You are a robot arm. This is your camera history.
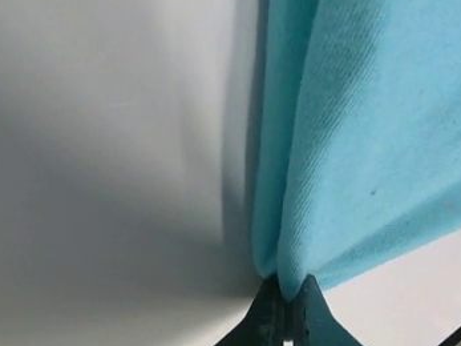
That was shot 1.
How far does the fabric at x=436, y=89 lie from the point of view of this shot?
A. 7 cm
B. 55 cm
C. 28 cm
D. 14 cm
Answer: D.
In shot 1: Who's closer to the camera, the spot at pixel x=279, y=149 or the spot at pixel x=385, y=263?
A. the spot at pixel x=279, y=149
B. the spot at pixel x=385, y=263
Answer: A.
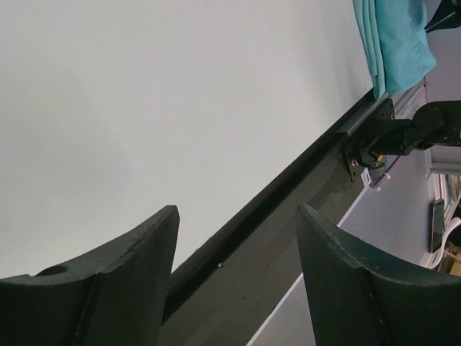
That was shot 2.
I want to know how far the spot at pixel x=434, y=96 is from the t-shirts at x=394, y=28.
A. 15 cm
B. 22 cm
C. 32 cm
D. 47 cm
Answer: C.
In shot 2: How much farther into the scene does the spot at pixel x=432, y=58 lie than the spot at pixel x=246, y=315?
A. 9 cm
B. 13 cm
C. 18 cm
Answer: C.
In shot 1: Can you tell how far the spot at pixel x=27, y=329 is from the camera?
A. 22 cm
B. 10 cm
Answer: B.
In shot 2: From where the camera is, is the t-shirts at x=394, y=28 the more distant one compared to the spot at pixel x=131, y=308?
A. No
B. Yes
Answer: B.
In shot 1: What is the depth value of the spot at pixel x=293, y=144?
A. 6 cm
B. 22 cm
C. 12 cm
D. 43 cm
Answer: C.
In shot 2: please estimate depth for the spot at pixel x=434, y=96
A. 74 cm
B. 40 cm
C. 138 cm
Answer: A.
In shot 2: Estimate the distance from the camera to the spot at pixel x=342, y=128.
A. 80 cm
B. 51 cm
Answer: B.
